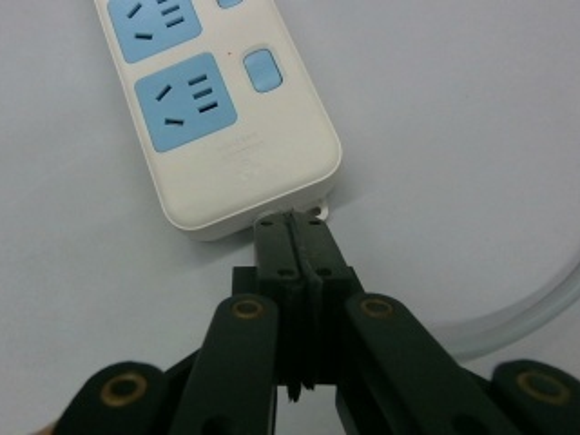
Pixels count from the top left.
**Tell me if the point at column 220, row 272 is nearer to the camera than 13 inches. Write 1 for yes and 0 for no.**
1

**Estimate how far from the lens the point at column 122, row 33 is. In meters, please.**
Roughly 0.160 meters from the viewpoint.

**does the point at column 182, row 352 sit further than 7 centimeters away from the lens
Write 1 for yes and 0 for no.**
1

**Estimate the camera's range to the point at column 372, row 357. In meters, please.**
Close to 0.062 meters.

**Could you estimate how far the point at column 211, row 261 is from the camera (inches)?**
The camera is 6.6 inches from the point at column 211, row 261.

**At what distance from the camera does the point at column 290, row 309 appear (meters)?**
Close to 0.081 meters.

